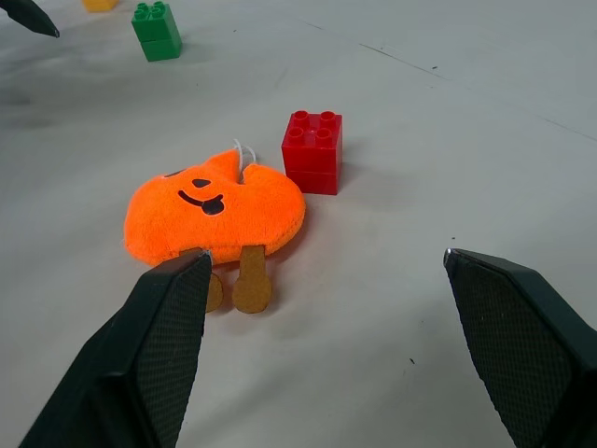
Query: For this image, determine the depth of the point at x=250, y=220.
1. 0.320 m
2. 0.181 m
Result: 2
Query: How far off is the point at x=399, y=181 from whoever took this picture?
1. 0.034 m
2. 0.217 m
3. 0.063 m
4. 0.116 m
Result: 2
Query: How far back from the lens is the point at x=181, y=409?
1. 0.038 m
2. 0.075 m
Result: 2
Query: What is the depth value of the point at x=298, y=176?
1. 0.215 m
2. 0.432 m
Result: 1
